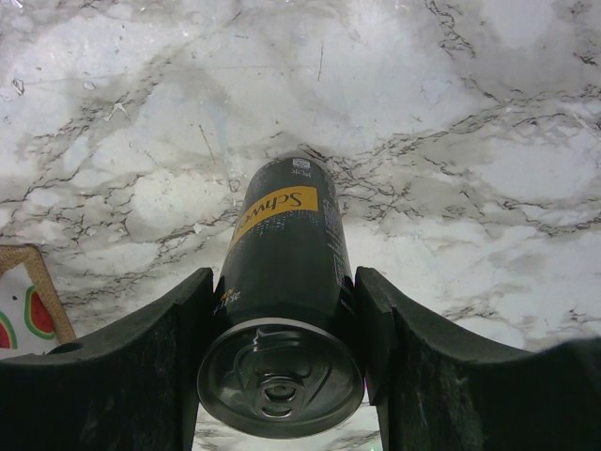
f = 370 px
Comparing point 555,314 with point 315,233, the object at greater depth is point 555,314.
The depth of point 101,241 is 0.268m.
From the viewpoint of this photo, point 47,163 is 0.238m away.
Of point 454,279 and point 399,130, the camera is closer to point 399,130.
